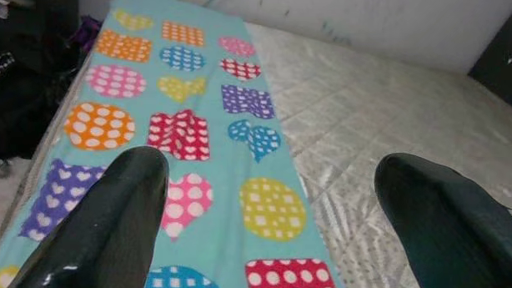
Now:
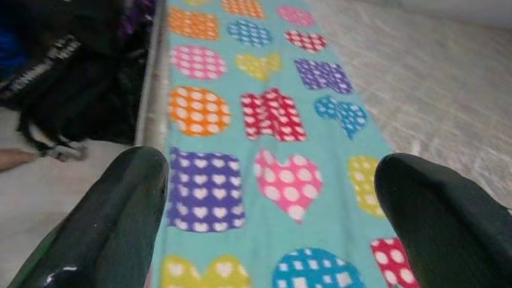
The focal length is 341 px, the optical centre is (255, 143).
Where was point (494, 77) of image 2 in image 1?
[428, 113]
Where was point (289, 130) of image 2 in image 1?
[193, 150]
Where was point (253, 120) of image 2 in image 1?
[157, 138]
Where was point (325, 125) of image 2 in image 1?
[233, 147]
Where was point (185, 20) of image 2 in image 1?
[117, 42]
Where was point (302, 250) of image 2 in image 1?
[167, 267]
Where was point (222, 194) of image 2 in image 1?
hidden
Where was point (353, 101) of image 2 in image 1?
[272, 126]
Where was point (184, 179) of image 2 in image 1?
[58, 190]
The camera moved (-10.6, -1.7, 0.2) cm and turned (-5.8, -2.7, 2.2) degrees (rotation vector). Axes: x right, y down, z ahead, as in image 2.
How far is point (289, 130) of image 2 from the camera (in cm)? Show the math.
Same point in image 1: (193, 150)
Lens distortion: small
Corrected for the turn = (193, 150) rotated by (5.8, 2.7, -2.2) degrees = (209, 118)
Shift in x = 209 - 289 = -80 px
Pixels from centre = 209 - 255 = -46 px
Depth = (focal length * move right - pixels from centre * move ahead) / shift = (341 * (-10.6) - (-46) * 0.2) / (-80) = (-3614.6 - (-9.2)) / (-80) = -3605.4 / (-80) = 45.1 cm
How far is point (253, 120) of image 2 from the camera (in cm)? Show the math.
Same point in image 1: (157, 138)
Lens distortion: small
Corrected for the turn = (157, 138) rotated by (5.8, 2.7, -2.2) degrees = (173, 107)
Shift in x = 173 - 253 = -80 px
Pixels from centre = 173 - 255 = -82 px
Depth = (focal length * move right - pixels from centre * move ahead) / shift = (341 * (-10.6) - (-82) * 0.2) / (-80) = (-3614.6 - (-16.4)) / (-80) = -3598.2 / (-80) = 45.0 cm
